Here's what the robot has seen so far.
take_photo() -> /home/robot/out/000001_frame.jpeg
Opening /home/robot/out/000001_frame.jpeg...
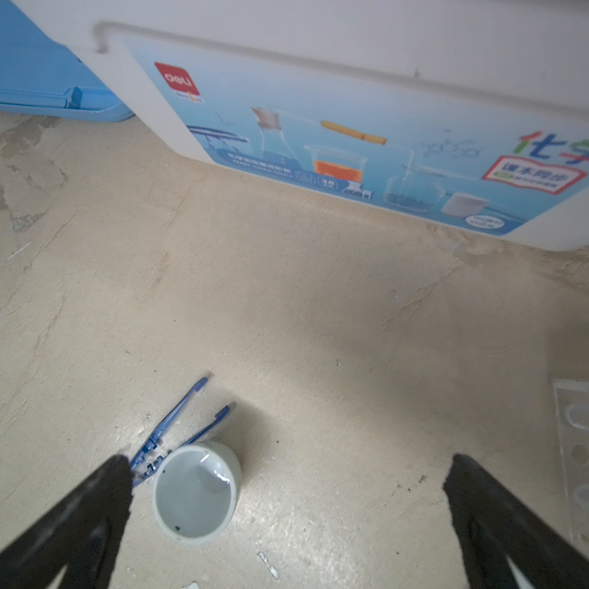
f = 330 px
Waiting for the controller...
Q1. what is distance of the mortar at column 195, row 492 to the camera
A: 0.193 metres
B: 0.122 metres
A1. A

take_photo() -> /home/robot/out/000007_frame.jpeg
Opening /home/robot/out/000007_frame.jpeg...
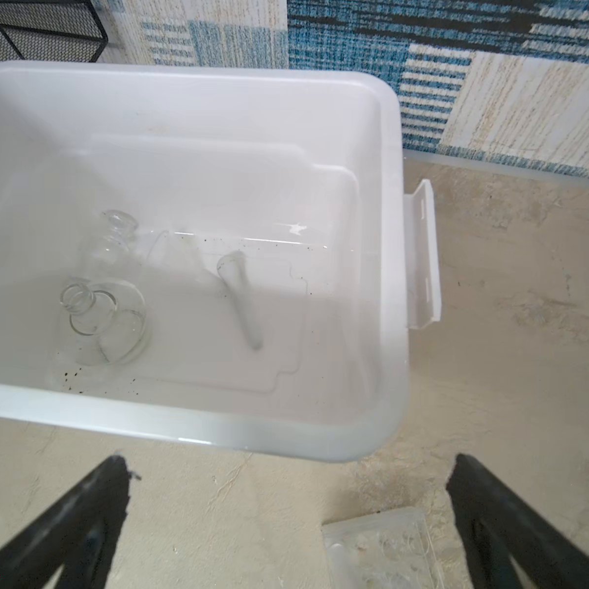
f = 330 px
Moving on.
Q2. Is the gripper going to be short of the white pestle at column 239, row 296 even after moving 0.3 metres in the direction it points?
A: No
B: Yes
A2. A

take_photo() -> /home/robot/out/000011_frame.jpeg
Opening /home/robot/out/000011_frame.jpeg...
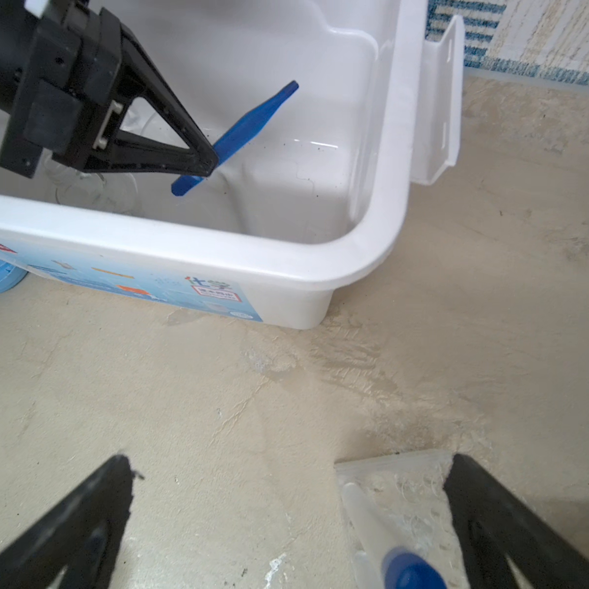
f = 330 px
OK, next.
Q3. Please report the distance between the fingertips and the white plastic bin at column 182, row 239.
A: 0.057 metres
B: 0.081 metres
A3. B

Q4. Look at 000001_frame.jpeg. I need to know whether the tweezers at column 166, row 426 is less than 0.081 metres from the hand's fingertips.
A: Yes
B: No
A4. B

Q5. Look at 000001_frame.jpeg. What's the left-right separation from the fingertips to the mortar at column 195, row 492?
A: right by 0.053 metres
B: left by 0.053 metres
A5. B

